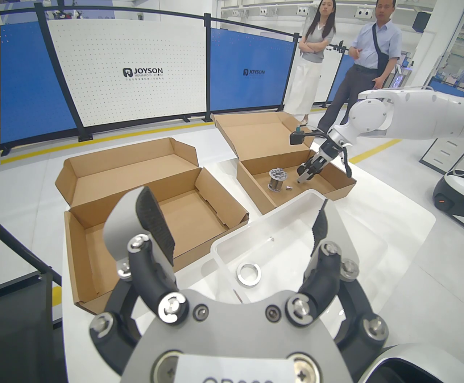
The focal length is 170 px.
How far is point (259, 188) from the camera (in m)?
0.464
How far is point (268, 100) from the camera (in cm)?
245.8
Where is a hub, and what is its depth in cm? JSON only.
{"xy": [276, 178], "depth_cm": 50.9}
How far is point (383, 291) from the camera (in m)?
0.349
